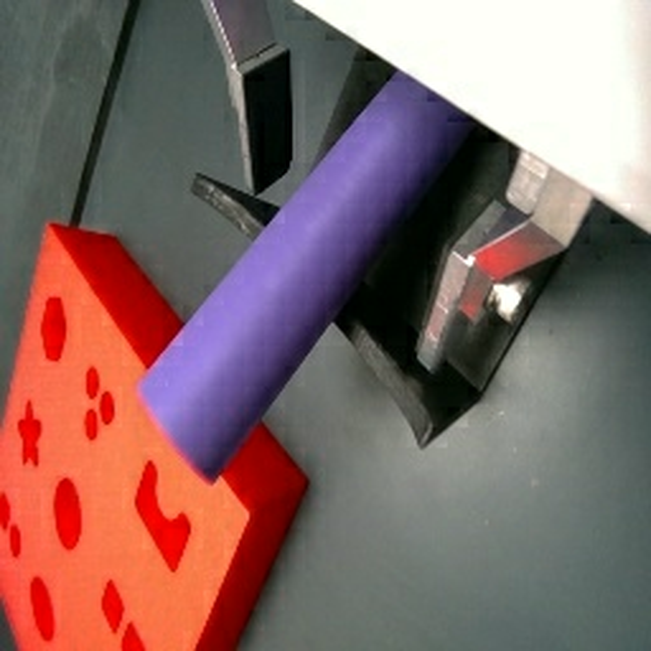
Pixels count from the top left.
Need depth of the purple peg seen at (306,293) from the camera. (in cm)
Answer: ~12.0 cm
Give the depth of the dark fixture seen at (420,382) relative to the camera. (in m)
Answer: ~0.133 m
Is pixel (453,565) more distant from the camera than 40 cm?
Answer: no
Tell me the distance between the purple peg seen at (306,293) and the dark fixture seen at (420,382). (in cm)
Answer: ~4.5 cm
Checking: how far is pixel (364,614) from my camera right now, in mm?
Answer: ~204 mm
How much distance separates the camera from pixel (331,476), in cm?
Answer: ~21.5 cm
